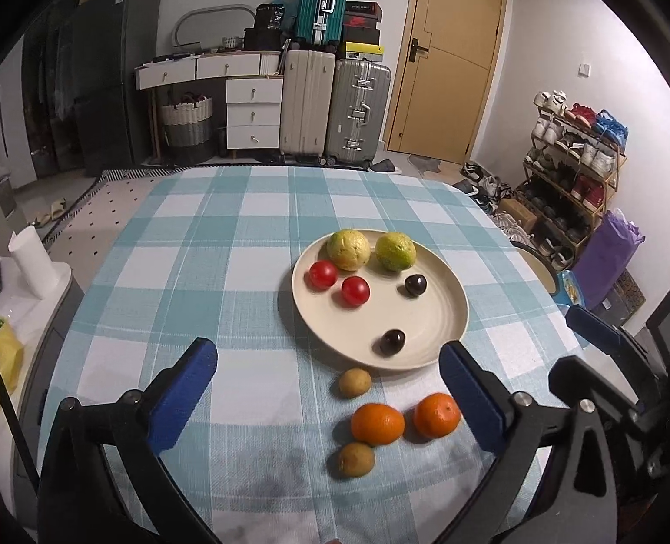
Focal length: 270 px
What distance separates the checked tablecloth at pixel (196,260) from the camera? Roughly 0.317 m.
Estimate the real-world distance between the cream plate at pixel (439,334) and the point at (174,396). roughly 0.274 m
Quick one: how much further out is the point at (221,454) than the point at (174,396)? Something like 0.098 m.
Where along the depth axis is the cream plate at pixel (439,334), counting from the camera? 0.281 m.
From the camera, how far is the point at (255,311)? Close to 0.279 m.
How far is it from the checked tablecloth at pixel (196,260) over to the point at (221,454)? That's roughly 0.240 m.
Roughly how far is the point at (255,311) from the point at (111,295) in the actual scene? 0.197 m
